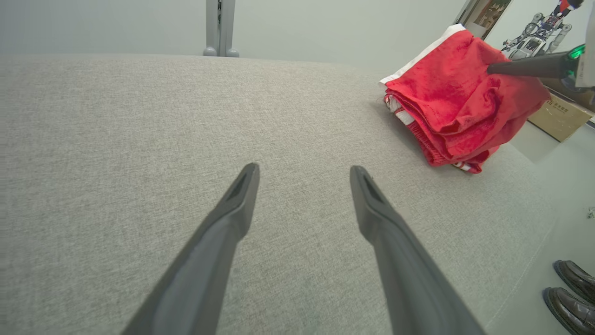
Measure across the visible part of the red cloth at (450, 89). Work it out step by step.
Actual span ~ 15.8 cm
Edge pixels: (416, 57), (505, 142)
Apparent span = sqrt((505 - 416)**2 + (142 - 57)**2) = 123 px
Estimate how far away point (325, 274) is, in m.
0.16
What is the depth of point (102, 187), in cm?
15.4
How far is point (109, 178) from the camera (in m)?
0.16
